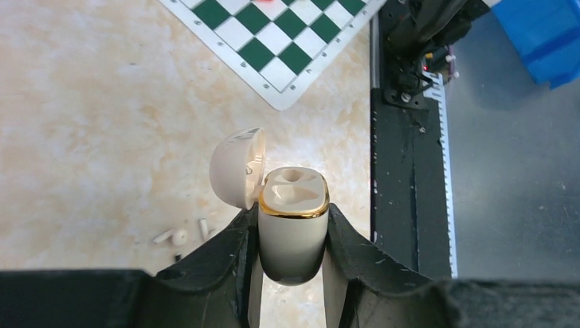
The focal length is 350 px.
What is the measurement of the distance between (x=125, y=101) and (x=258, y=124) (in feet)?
0.480

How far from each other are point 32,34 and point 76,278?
422mm

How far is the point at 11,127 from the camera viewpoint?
321 millimetres

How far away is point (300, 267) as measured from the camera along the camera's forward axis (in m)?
0.104

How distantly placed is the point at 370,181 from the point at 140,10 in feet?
1.138

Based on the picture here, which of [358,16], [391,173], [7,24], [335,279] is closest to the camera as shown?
[335,279]

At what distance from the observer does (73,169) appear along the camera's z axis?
13.01 inches

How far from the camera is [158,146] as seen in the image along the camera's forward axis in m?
0.365

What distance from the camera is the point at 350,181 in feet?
1.437

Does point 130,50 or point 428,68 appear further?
point 428,68

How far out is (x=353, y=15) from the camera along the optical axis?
0.511m

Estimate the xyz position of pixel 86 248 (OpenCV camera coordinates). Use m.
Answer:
(-0.189, 0.079, 0.317)

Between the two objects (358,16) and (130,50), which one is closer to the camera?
(130,50)

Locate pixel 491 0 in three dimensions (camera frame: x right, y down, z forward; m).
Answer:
(0.223, -0.182, 0.378)

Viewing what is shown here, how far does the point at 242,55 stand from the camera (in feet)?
1.405

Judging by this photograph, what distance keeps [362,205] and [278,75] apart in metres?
0.197

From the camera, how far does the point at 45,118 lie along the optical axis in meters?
0.333

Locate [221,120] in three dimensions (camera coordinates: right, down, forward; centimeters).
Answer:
(-7.9, -5.0, 39.7)

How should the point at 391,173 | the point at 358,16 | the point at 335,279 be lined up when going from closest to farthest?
the point at 335,279
the point at 391,173
the point at 358,16

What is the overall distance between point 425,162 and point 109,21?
0.433 m

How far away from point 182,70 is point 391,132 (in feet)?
0.934

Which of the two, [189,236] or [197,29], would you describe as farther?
[197,29]

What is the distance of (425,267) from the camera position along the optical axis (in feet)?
1.436
